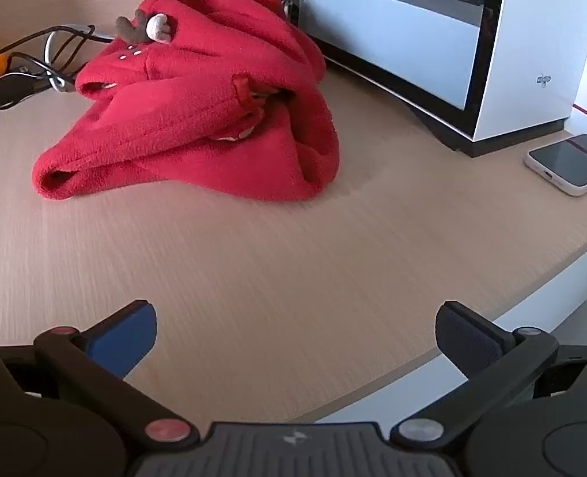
Prompt: Which is nearest the camera out of the point at column 299, row 407 and the phone? Tell me briefly.
Response: Pretty sure it's the point at column 299, row 407.

Prompt: Quick one: depth of the point at column 69, row 116 (cm)? Tell me briefly.
Response: Depth: 39.1 cm.

